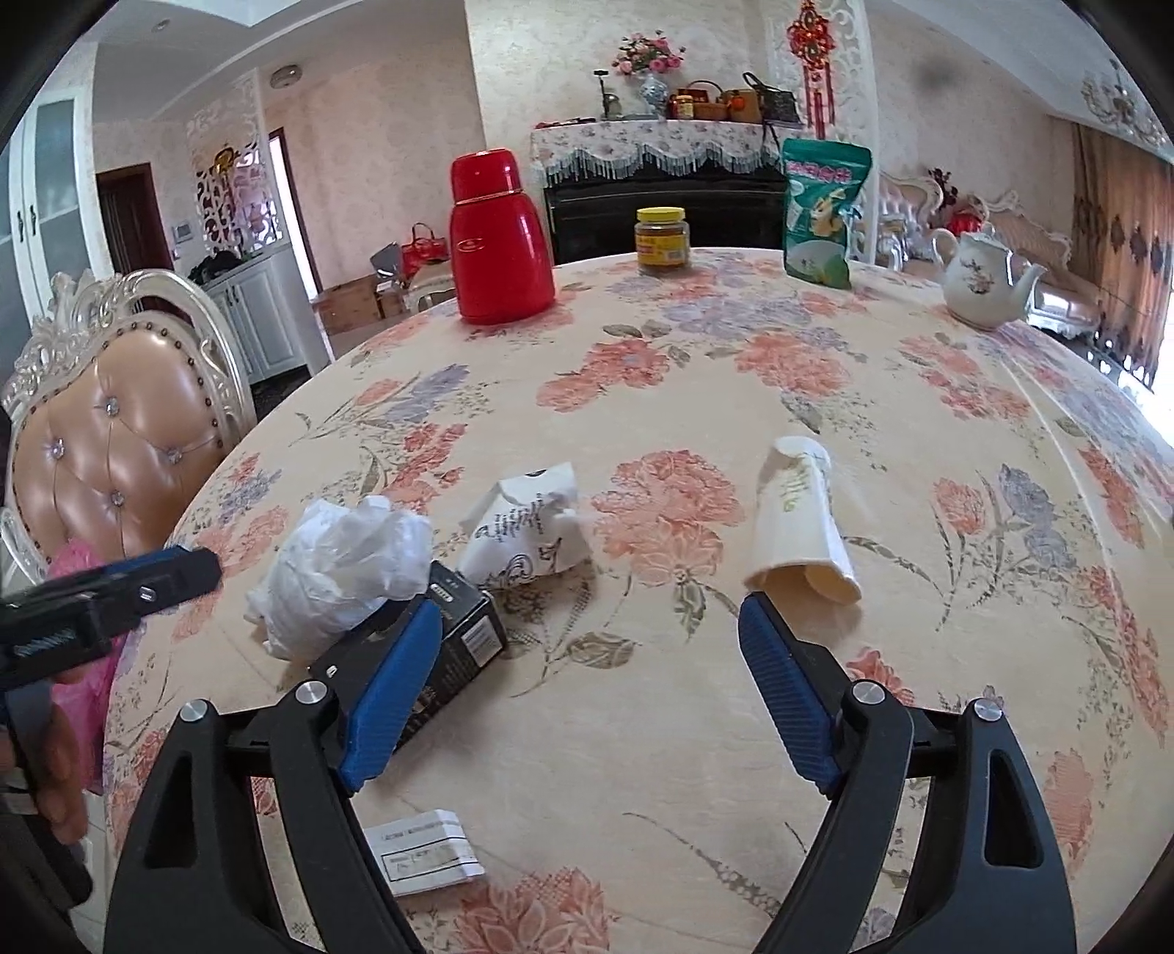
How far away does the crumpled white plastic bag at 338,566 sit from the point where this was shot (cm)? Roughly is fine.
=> Roughly 17 centimeters
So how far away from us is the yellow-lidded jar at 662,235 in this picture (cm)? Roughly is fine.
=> Roughly 63 centimeters
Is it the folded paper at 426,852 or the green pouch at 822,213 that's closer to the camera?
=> The folded paper
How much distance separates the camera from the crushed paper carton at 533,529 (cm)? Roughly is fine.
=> Roughly 21 centimeters
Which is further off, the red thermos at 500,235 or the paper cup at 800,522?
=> The red thermos
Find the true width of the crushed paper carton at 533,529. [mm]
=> Roughly 56 millimeters
